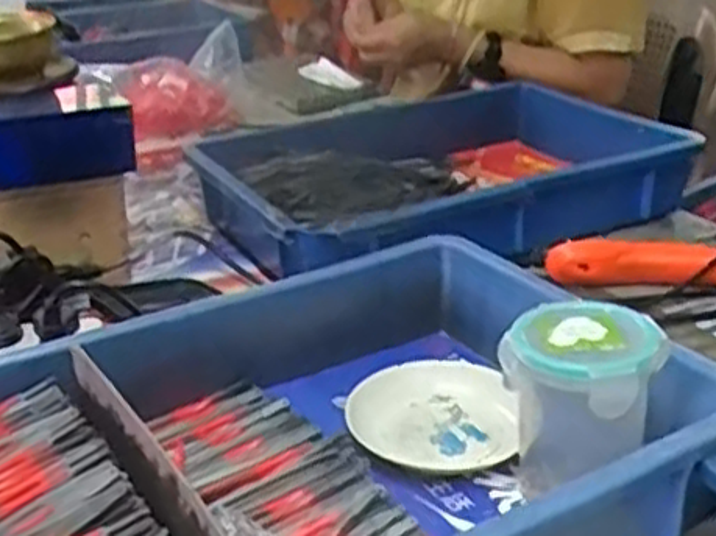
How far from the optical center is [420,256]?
71.7 cm

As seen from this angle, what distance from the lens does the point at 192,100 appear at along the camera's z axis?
1.253 metres

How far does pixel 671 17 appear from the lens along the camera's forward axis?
150.8 cm

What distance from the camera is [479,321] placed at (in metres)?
0.732

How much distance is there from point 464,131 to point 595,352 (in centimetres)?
65.4

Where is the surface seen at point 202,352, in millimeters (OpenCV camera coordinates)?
(-102, 55, 641)

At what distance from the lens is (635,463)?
18.51 inches

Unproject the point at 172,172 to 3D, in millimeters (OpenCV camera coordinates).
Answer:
(-212, -110, 1119)

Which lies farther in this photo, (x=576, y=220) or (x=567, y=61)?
(x=567, y=61)

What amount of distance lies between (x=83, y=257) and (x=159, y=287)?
68mm

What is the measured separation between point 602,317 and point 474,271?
0.598 ft

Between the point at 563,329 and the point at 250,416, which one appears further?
the point at 250,416

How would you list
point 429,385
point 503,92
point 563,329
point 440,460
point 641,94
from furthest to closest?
point 641,94, point 503,92, point 429,385, point 440,460, point 563,329

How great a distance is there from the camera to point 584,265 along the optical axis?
0.810 metres

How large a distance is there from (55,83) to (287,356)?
0.369 metres

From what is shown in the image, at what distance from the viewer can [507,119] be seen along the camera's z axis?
116.7cm

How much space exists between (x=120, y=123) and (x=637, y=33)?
756 millimetres

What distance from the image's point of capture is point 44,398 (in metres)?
0.572

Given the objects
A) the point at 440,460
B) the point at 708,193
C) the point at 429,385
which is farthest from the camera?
the point at 708,193

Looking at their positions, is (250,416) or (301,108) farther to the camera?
(301,108)

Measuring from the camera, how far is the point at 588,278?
815mm

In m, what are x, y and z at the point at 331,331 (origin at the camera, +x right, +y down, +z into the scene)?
(-0.019, 0.045, 0.697)

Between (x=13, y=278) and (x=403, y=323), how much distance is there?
0.283 m
